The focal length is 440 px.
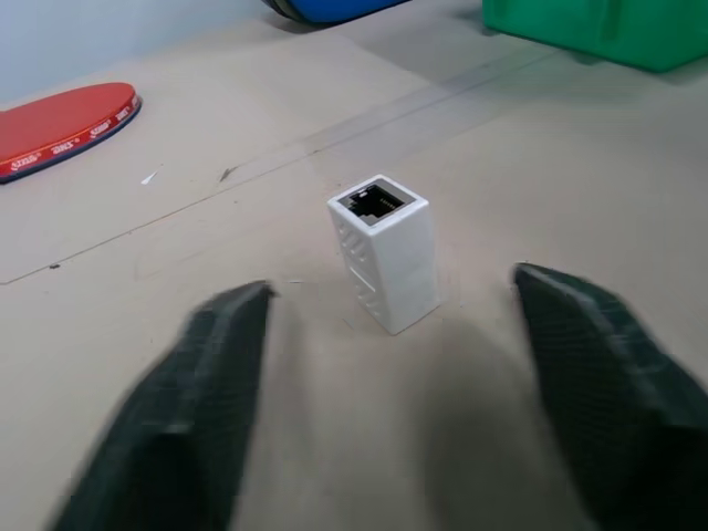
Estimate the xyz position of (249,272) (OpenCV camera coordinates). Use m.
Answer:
(-0.032, 0.002, 0.135)

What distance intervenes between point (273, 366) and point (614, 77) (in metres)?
0.190

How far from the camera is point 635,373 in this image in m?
0.062

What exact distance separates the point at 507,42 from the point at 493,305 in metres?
0.207

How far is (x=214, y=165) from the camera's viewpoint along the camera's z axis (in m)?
0.209

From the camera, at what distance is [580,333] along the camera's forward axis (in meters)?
0.074

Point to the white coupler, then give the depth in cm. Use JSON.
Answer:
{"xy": [382, 249], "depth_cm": 9.4}

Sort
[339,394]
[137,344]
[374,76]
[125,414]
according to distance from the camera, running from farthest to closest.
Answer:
[374,76] > [137,344] > [339,394] > [125,414]

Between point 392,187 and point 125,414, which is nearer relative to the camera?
point 125,414

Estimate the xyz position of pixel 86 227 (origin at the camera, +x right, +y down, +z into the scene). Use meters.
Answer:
(-0.116, -0.017, 0.187)

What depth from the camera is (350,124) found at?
212mm

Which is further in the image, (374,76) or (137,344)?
(374,76)

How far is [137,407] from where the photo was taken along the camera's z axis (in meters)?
0.062

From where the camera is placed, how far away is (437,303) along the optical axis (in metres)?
0.111

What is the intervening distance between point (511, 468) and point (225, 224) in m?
0.127

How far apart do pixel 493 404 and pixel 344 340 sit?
0.038m

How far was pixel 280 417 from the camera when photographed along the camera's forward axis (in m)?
0.095

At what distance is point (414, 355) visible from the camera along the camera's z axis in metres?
0.102
